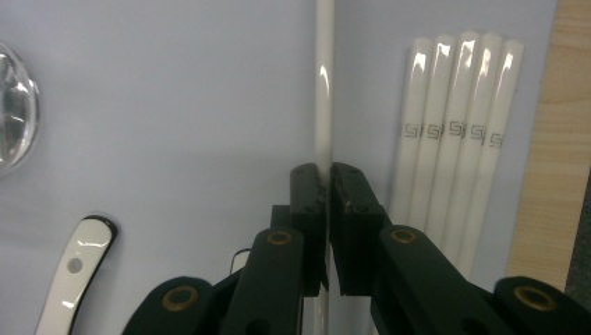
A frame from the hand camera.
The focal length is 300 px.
the point at column 197, row 211 range from camera	13 cm.
estimated depth of the point at column 441, row 221	12 cm.
measured depth of the point at column 308, row 240	8 cm.
